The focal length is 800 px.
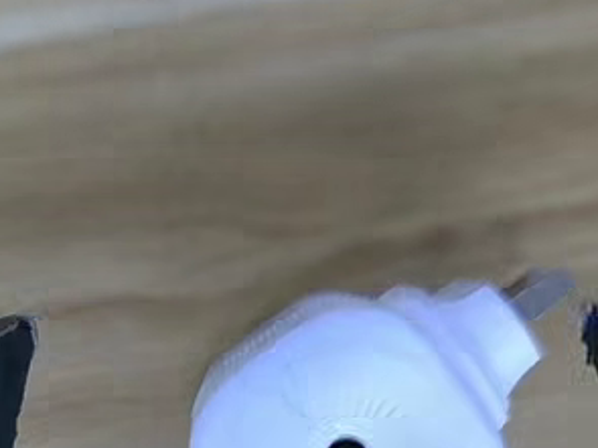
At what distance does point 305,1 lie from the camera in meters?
0.190

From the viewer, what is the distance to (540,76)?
0.193m

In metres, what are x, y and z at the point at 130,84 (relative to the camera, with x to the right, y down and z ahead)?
(-0.039, -0.032, 0.185)

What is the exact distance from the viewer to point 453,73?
191 mm

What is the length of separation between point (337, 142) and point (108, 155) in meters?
0.053

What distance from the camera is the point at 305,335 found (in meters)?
0.132

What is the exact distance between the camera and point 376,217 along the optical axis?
186 millimetres

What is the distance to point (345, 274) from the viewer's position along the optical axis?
18.5 cm

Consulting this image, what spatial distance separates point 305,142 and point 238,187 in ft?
0.061

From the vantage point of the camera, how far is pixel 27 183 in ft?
0.594

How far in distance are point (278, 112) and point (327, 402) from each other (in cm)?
8.0

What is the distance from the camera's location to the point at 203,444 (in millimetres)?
134

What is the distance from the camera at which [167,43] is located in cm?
18.7

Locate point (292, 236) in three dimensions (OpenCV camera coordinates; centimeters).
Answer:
(-0.2, 0.3, 18.4)

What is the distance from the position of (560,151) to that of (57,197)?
11.8 centimetres

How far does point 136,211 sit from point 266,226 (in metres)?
0.030

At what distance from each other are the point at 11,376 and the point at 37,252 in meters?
0.090

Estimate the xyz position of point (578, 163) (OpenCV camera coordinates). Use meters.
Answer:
(0.066, -0.014, 0.192)
